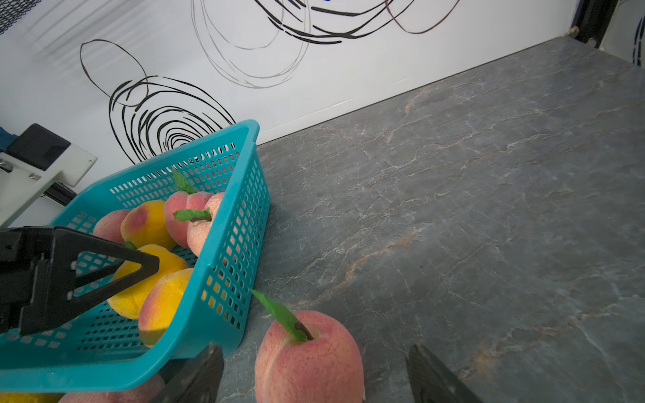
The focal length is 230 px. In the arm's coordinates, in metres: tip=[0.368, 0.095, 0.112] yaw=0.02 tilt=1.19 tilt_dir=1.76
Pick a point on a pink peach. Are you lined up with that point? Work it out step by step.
Pink peach: pixel (306, 363)
Spot straight below the gripper: (361, 355)
Offset right in the image ~ -0.026 m
Offset up in the image ~ -0.005 m
Image right, in the arm's axes = (cos(yaw), sin(yaw)) = (cos(0.02), sin(0.02)) = (1.000, 0.020)
Image up, in the arm's axes = (-sin(yaw), cos(yaw)) = (-0.020, 1.000)
Move = offset right * image right + offset up * image up = -0.026 * (1.000, 0.020) + (-0.005) * (-0.020, 1.000) = (-0.026, -0.006) m
New position = tip + move = (0.368, 0.095) + (-0.026, -0.006) = (0.342, 0.089) m
Length of the move = sqrt((-0.026)**2 + (-0.006)**2) = 0.027 m
Lined up (within 0.02 m)? 0.027 >= 0.02, so no
